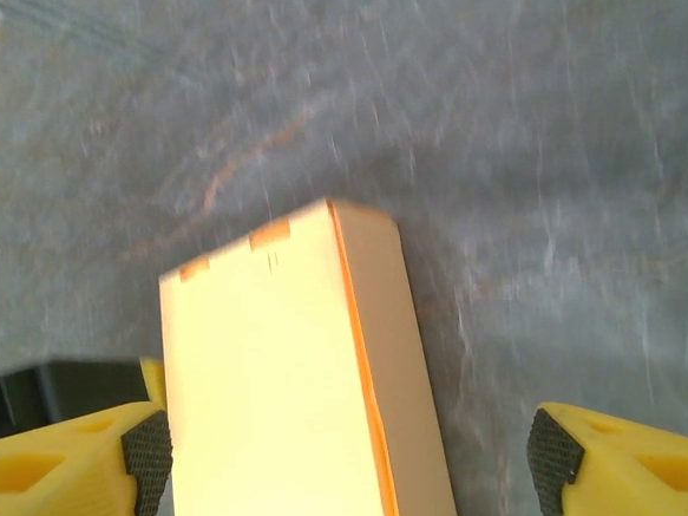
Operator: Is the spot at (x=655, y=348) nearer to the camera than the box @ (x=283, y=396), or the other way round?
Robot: The spot at (x=655, y=348)
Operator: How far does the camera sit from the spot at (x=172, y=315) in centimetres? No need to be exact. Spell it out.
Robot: Nineteen centimetres
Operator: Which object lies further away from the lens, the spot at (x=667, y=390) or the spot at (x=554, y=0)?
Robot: The spot at (x=554, y=0)
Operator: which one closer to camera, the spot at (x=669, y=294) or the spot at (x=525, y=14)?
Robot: The spot at (x=669, y=294)
